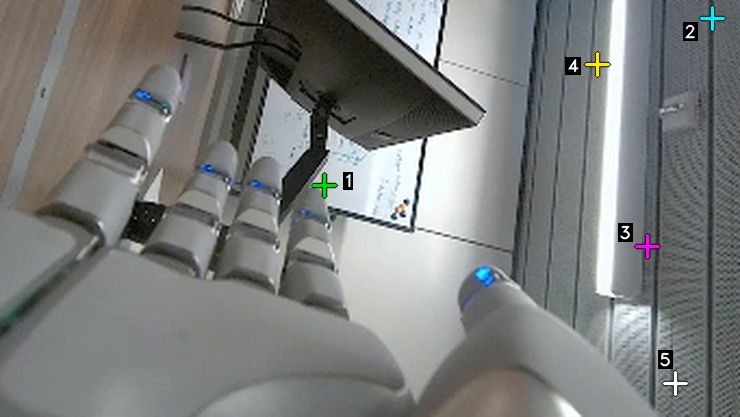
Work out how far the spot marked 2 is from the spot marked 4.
0.57 m or so.

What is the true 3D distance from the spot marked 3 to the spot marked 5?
Roughly 0.43 m in a straight line.

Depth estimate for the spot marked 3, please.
Depth: 1.82 m.

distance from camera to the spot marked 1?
I'd say 2.13 m.

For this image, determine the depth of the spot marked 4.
Roughly 2.26 m.

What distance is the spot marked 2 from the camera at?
Approximately 1.71 m.

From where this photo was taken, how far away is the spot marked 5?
Roughly 1.62 m.

